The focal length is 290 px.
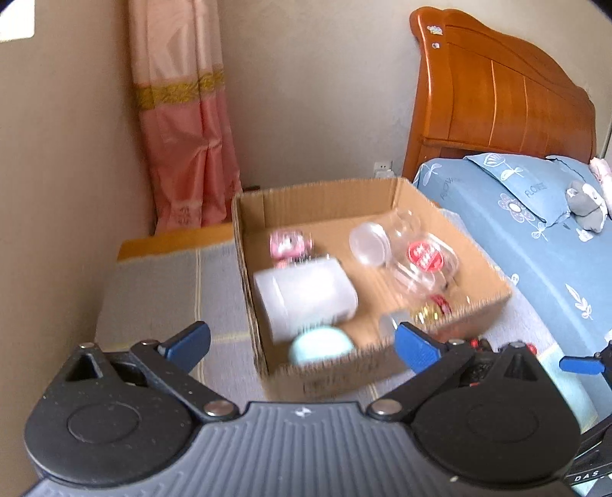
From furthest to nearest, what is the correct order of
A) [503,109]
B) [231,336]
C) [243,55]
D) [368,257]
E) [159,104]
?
[503,109]
[243,55]
[159,104]
[368,257]
[231,336]

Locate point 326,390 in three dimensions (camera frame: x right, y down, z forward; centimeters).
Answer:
(1.9, 11.1, 21.7)

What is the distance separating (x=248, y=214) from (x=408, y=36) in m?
0.994

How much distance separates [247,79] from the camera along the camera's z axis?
810 mm

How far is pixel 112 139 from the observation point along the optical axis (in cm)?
44.5

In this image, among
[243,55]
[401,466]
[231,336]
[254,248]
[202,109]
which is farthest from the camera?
[243,55]

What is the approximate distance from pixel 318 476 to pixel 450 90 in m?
1.125

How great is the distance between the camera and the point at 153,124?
0.552 meters

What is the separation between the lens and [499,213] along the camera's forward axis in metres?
0.697

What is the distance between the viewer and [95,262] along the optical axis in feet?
1.211

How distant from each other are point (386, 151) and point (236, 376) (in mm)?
1110

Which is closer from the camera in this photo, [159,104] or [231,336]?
[231,336]

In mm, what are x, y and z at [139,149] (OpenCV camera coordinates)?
(-417, -273, 600)

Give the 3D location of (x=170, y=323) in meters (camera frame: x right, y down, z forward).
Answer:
(-0.146, 0.073, 0.284)

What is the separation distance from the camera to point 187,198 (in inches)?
26.64

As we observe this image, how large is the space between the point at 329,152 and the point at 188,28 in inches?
29.28

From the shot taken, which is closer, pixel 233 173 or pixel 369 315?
pixel 369 315

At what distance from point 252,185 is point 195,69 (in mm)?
607

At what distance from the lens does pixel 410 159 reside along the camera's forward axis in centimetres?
102.0

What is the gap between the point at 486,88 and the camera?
0.817m

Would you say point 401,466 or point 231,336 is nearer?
point 401,466

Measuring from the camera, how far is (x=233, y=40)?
70.7 cm

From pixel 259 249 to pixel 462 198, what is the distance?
70.2 cm
